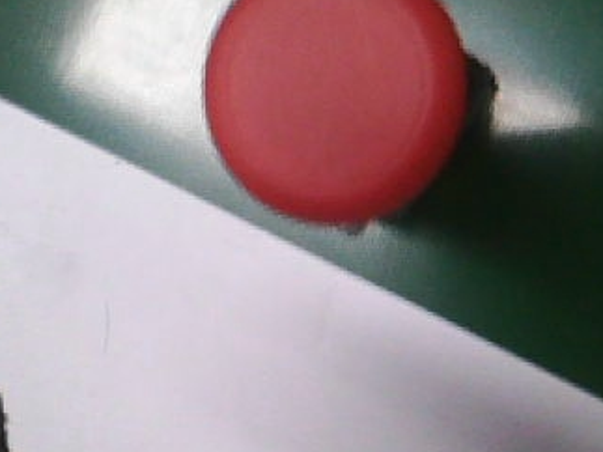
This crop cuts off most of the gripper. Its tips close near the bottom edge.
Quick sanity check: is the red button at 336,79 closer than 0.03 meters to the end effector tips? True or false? False.
